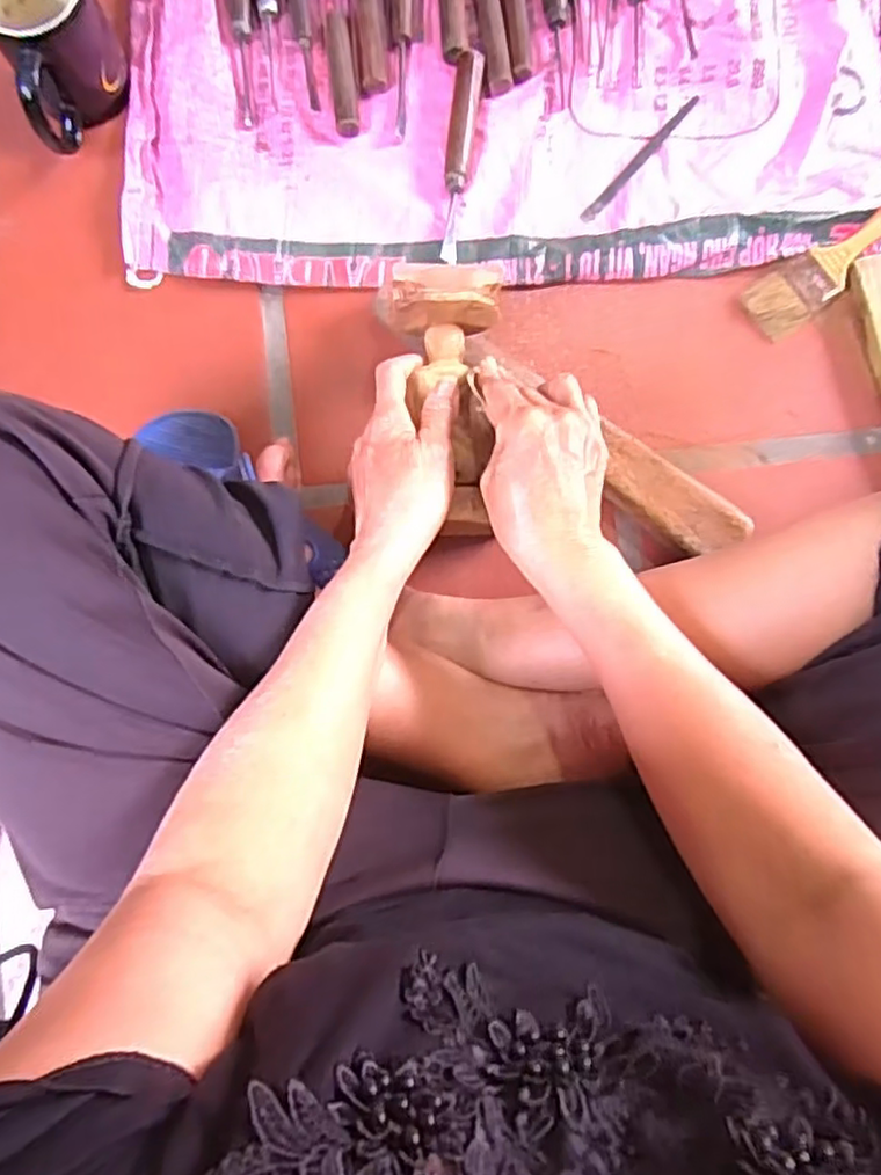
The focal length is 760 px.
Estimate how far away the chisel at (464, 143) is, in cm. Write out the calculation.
Endpoints: (472, 48), (446, 262)
Actual size ≈ 17.1 cm
Apparent size = √((472 − 446)² + (262 − 48)²) = 216 px
Depth = focal length × actual size / apparent size = 760 × 17.1 / 216 = 60.2 cm
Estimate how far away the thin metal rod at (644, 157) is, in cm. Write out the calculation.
Endpoints: (698, 96), (582, 222)
Actual size ≈ 13.9 cm
Apparent size = √((698 − 582)² + (222 − 96)²) = 171 px
Depth = focal length × actual size / apparent size = 760 × 13.9 / 171 = 61.8 cm
